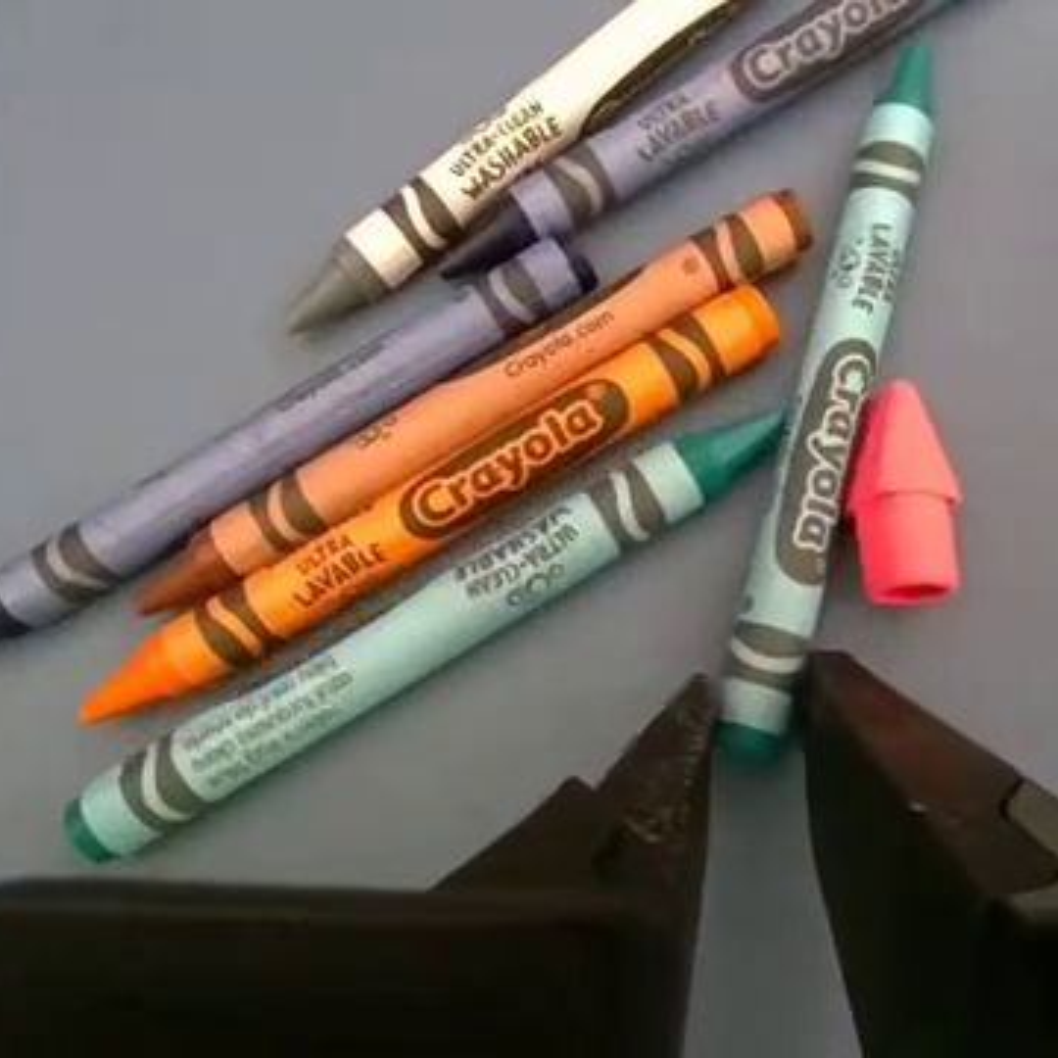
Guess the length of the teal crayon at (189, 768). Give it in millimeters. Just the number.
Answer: 93
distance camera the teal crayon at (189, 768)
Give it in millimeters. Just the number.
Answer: 105
